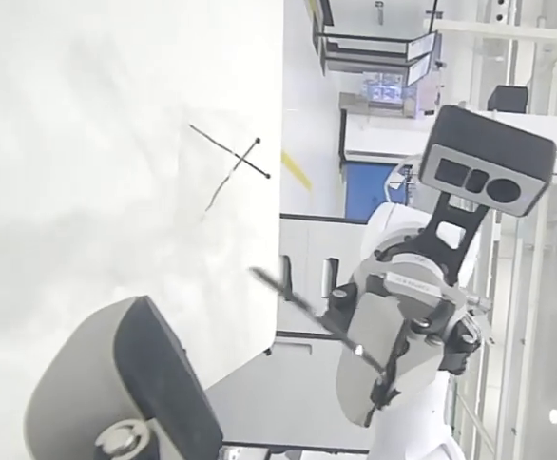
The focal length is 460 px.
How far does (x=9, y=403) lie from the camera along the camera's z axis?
0.768 feet

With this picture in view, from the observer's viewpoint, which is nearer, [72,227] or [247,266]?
[72,227]

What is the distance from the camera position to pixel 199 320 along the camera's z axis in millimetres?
447

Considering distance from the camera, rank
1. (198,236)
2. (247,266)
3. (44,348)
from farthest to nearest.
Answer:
(247,266) → (198,236) → (44,348)

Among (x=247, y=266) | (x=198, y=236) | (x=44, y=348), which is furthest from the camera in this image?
(x=247, y=266)

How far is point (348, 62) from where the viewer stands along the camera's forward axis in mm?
4327

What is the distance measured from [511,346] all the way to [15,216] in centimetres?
545.5

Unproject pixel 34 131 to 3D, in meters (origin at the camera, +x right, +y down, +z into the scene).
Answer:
(-0.118, -0.046, 0.260)

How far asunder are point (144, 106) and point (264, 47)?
1.074 feet

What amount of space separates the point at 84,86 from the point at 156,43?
98 mm

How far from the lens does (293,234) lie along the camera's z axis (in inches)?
53.55

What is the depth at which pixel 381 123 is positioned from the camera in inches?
194.89

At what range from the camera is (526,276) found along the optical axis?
471.0 cm

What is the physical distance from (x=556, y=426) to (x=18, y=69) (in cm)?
517.3

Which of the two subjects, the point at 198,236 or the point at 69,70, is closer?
the point at 69,70

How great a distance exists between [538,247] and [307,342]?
448.4 cm

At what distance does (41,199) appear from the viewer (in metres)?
0.264

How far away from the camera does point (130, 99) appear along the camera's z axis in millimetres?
344

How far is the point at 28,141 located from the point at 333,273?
1.042 meters

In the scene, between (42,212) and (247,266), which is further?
(247,266)

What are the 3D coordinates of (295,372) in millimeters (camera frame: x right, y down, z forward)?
(42, 384, 1139)

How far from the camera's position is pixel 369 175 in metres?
4.896

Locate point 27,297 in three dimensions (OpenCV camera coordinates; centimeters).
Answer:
(-12.5, 3.7, 25.0)
